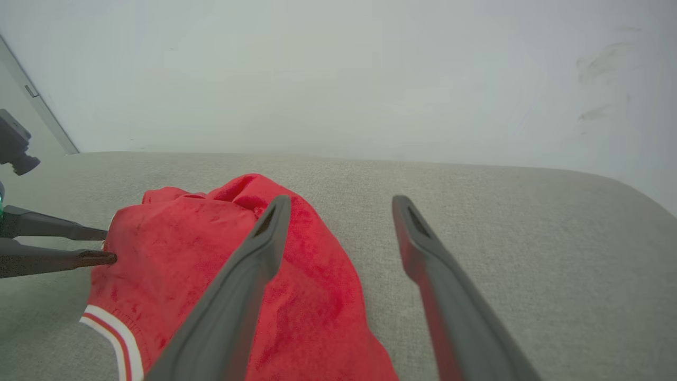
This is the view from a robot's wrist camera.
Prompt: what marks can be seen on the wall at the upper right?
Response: faint smudges or scuffs

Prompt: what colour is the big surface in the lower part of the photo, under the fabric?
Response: it's grey.

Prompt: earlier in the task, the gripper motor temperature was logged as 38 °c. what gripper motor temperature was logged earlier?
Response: 38 °c

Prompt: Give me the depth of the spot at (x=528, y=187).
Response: 32.0cm

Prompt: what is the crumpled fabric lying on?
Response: the flat grey surface

